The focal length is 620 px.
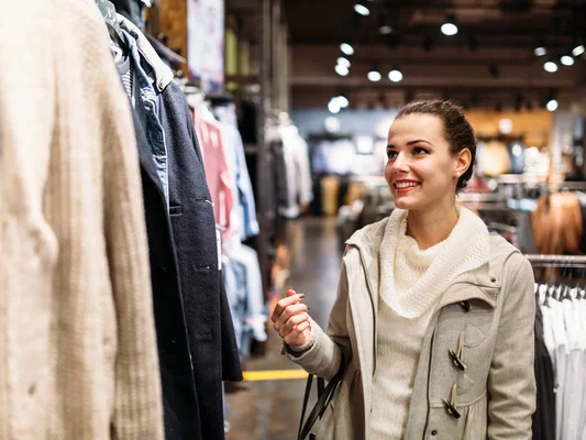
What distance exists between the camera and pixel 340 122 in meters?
19.1

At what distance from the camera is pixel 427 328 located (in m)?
1.53

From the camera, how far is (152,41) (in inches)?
83.9

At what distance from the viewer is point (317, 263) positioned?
9620mm

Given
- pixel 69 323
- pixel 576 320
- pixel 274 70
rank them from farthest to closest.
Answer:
pixel 274 70
pixel 576 320
pixel 69 323

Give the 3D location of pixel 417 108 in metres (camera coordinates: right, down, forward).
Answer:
(0.33, -0.30, 1.64)

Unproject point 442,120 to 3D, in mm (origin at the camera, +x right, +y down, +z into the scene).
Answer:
(391, -260, 1618)

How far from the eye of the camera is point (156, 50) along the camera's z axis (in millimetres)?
2235

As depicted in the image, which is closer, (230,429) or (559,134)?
(230,429)

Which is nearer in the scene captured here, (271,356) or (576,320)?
(576,320)

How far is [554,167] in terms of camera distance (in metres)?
16.0

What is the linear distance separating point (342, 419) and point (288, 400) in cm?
261

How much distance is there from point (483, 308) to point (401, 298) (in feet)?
0.66

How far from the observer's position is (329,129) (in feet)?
62.2

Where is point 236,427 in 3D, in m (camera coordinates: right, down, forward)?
(-0.34, 1.25, 3.76)

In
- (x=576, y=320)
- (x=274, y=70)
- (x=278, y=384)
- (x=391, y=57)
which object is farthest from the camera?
(x=391, y=57)

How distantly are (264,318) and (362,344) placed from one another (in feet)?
10.4

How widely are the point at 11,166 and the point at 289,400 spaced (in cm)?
356

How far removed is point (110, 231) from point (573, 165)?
11.9 metres

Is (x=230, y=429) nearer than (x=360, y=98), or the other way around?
(x=230, y=429)

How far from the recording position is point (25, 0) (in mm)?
942

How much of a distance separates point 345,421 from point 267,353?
3579 millimetres

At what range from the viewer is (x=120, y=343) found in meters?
1.03
